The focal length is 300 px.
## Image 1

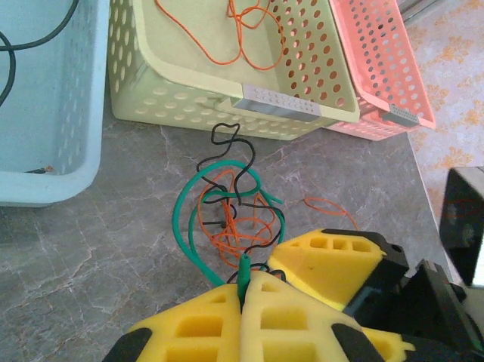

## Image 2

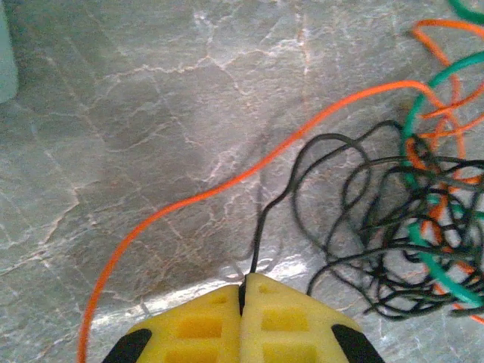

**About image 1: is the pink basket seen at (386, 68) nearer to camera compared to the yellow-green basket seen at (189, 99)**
No

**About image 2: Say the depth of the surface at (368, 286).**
About 12.9 cm

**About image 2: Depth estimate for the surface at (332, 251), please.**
About 12.0 cm

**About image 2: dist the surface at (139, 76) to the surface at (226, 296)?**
About 6.7 cm

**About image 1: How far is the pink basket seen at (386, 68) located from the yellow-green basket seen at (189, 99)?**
About 38.9 cm

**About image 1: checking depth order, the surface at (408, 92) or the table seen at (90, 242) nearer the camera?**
The table seen at (90, 242)

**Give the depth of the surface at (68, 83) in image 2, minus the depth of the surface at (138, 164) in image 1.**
-13.9 cm

